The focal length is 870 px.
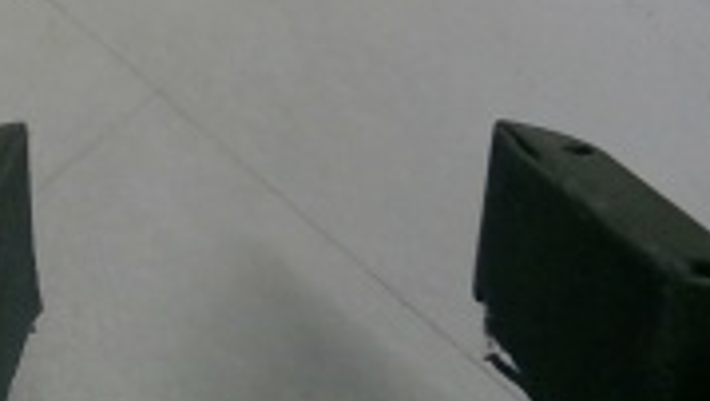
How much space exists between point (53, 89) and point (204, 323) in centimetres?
5.3

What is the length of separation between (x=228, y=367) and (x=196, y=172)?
3.5cm

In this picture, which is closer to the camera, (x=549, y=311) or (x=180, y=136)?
(x=549, y=311)

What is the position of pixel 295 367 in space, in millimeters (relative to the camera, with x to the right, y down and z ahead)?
(-10, 26, 138)

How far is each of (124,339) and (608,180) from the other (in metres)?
0.079

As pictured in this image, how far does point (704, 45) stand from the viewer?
0.185 metres

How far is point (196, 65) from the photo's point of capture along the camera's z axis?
160 mm

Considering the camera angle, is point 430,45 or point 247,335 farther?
point 430,45

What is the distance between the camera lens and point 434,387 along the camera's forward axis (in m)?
0.142

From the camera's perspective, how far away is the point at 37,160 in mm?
145

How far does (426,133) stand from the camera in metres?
0.163

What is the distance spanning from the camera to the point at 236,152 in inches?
6.03

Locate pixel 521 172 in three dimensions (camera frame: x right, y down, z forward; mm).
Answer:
(17, -3, 94)

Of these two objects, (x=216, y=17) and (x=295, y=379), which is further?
(x=216, y=17)

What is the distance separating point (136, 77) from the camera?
156mm

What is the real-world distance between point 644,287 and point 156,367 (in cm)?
8.0

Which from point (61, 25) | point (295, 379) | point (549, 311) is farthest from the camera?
point (61, 25)

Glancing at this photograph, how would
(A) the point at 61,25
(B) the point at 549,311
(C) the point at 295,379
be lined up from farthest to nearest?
(A) the point at 61,25, (C) the point at 295,379, (B) the point at 549,311

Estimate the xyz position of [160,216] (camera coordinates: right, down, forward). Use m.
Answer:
(-0.033, 0.003, 0.145)

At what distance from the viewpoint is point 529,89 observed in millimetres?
172

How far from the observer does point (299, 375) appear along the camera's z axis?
0.138 m

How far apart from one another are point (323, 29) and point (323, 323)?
59 mm
